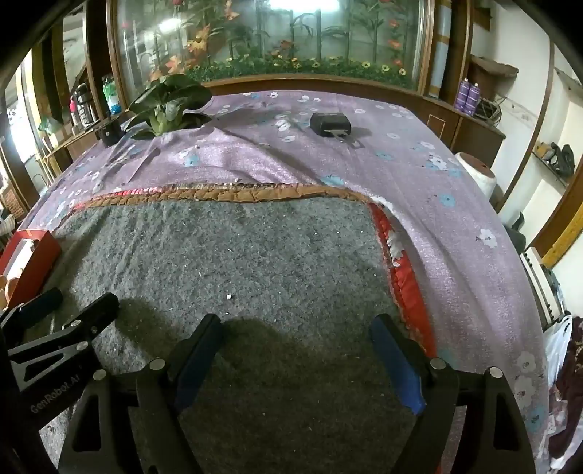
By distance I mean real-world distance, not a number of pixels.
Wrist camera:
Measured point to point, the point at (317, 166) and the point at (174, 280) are 17.6 centimetres apart.
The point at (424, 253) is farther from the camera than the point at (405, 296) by 2.4 centimetres.
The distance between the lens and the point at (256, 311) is 12.1 centimetres.
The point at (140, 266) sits 13.9 centimetres from the camera.
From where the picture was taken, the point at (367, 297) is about 12.4 centimetres away.
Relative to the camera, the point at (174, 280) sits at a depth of 13.3 centimetres.
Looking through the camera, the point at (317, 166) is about 22.1 centimetres away.
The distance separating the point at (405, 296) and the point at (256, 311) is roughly 8.8 centimetres.
